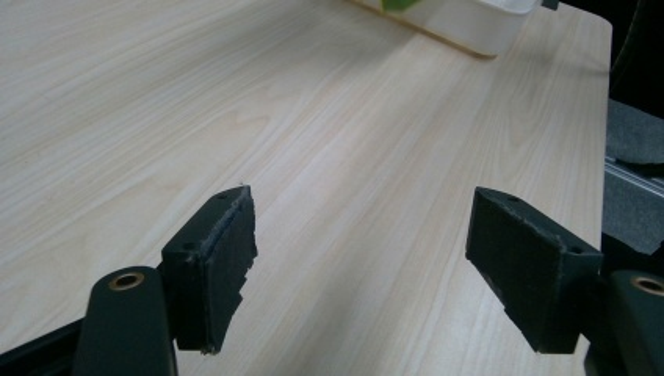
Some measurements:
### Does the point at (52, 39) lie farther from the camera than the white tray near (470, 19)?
no

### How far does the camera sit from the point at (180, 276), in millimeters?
Its depth is about 67 mm.

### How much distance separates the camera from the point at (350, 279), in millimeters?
Approximately 181 mm.

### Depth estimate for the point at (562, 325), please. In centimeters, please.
Its depth is about 7.2 cm.

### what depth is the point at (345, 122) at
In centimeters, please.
Its depth is about 25.5 cm.

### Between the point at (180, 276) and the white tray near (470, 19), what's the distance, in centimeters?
35.1 cm or so.

